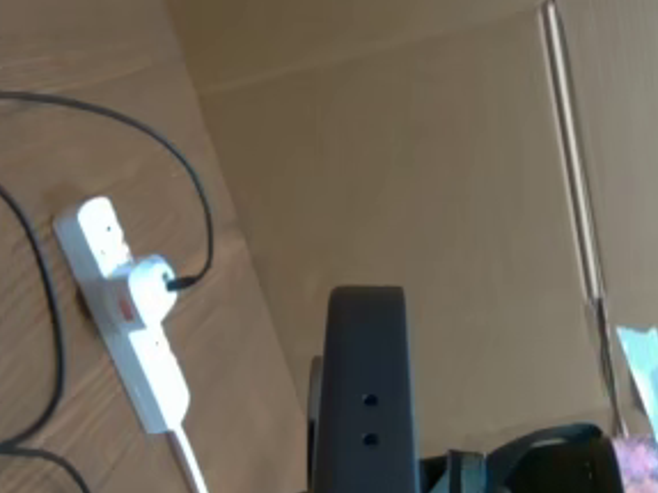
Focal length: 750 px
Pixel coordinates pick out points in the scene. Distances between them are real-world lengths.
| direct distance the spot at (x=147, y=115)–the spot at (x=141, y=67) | 5.7 cm |
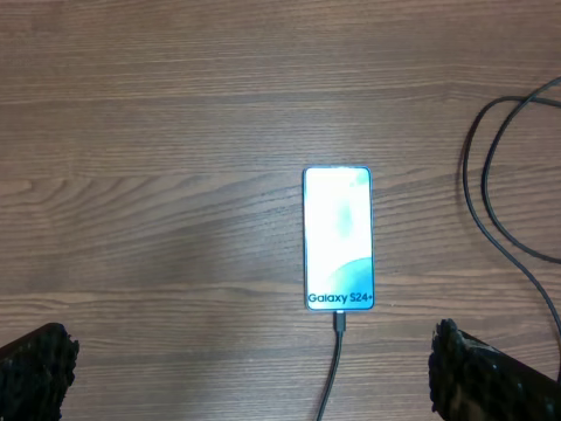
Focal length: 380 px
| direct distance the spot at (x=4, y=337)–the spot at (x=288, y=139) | 37.3 cm |
